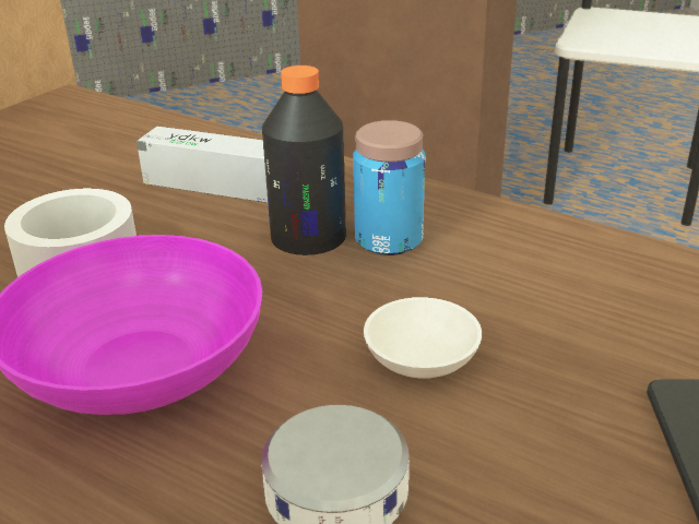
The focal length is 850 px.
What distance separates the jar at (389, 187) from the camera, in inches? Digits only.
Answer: 27.3
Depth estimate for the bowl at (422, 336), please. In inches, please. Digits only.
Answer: 24.7
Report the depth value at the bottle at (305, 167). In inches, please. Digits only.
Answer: 27.4
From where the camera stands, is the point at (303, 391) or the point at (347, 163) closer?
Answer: point at (303, 391)
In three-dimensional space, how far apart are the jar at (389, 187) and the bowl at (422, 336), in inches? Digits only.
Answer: 5.4
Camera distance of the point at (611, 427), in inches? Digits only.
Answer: 21.5
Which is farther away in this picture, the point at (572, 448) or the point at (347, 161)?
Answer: point at (347, 161)
